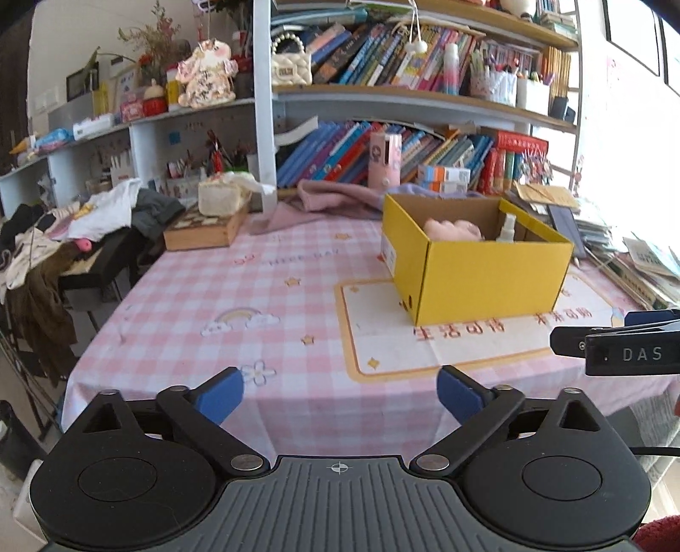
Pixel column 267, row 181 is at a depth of 761 mm.
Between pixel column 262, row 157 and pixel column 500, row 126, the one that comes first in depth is pixel column 262, row 157.
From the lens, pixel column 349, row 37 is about 638 mm away.
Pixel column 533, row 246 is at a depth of 354 mm.
